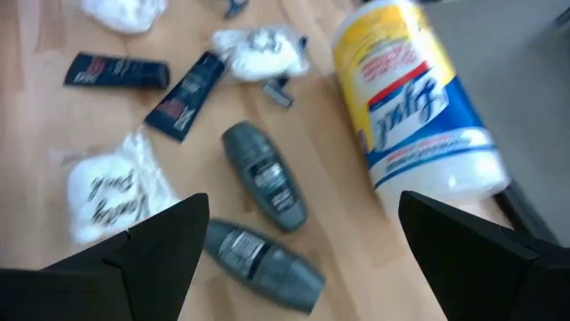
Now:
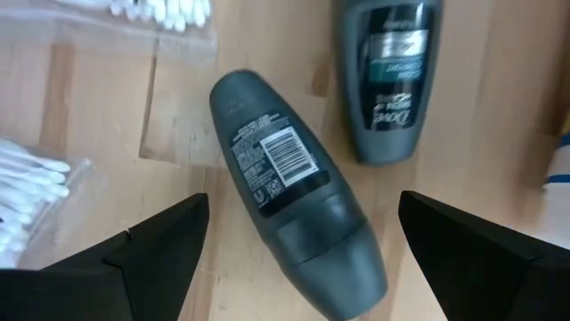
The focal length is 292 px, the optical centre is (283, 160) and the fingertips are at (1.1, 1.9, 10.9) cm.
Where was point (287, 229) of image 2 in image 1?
[263, 278]
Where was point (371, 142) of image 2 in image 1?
[284, 219]
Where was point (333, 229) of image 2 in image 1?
[283, 266]
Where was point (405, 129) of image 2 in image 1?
[295, 204]
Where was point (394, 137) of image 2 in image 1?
[293, 211]
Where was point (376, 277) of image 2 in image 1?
[315, 277]
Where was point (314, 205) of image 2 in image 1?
[269, 260]
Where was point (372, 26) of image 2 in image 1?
[254, 173]
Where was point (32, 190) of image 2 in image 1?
out of view
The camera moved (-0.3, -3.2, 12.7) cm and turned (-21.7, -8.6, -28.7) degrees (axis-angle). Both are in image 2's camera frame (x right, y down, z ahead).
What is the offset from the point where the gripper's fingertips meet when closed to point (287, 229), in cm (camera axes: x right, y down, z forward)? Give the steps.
In image 1: (263, 278)
Lens distortion: small
Without the rotation = (263, 278) rotated by (21.7, 8.6, 28.7) degrees = (282, 154)
Shift in y = 154 − 229 = -75 px
Pixels from centre = 154 − 160 = -6 px
Depth = (focal length × move down − pixels from centre × move ahead) ÷ shift = (292 × (-3.2) − (-6) × 12.7) ÷ (-75) = (-934.4 − (-76.2)) ÷ (-75) = -858.2 ÷ (-75) = 11.4 cm
Right of the camera = (x − centre x) × depth ÷ focal length = (287 − 283) × 11.4 ÷ 292 = 0.2 cm
Down from the camera = (y − centre y) × depth ÷ focal length = (229 − 160) × 11.4 ÷ 292 = 2.7 cm
Offset = (right, down, depth) − fingertips = (0.2, 2.7, 11.4) − (1.1, 1.9, 10.9) = (-0.9, 0.8, 0.5) cm
Between the fingers? yes
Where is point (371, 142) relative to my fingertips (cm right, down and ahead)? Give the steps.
In image 1: (284, 219)
Lens distortion: small
Without the rotation = (284, 219) rotated by (21.7, 8.6, 28.7) degrees = (326, 116)
Shift in x = 326 − 371 = -45 px
Pixels from centre = 326 − 283 = 43 px
Depth = (focal length × move right − pixels from centre × move ahead) ÷ shift = (292 × (-0.3) − 43 × 12.7) ÷ (-45) = (-87.6 − 546.1) ÷ (-45) = -633.7 ÷ (-45) = 14.1 cm
Right of the camera = (x − centre x) × depth ÷ focal length = (371 − 283) × 14.1 ÷ 292 = 4.2 cm
Down from the camera = (y − centre y) × depth ÷ focal length = (142 − 160) × 14.1 ÷ 292 = -0.9 cm
Offset = (right, down, depth) − fingertips = (4.2, -0.9, 14.1) − (1.1, 1.9, 10.9) = (3.1, -2.8, 3.2) cm
Between the fingers? no
